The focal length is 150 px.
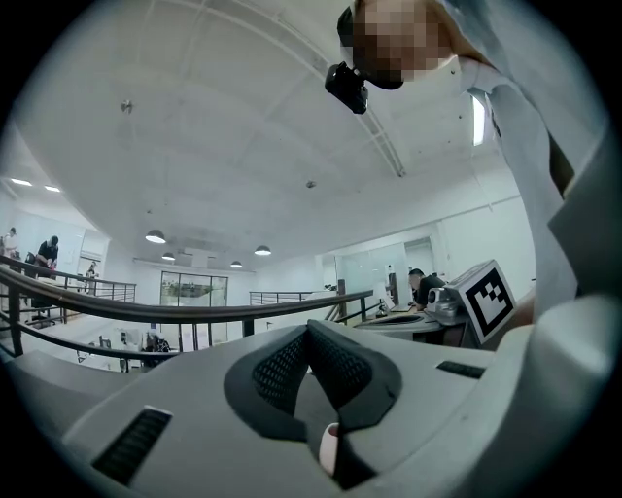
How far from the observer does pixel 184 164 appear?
2.31 metres

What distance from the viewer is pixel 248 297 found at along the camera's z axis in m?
6.43

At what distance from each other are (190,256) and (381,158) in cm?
739.5

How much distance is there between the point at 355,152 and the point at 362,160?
1.018 ft

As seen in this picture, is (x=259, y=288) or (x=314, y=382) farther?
(x=259, y=288)

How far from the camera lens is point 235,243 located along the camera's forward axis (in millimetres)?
6179

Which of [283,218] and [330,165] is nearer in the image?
[330,165]

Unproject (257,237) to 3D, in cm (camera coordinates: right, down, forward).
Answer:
(-232.0, -48.9, 604.6)

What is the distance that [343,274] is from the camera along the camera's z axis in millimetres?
5487

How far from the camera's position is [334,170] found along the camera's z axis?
9.772ft

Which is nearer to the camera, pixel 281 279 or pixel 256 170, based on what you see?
pixel 256 170

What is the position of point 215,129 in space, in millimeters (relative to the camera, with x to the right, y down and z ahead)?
(-1651, -2059, 1829)

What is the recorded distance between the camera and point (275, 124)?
6.400 feet

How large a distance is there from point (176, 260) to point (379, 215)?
25.382 ft

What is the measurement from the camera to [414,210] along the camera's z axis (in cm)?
261.8

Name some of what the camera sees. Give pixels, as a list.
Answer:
- vase [329, 449]

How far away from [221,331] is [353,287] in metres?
7.30

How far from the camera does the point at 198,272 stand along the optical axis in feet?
19.08
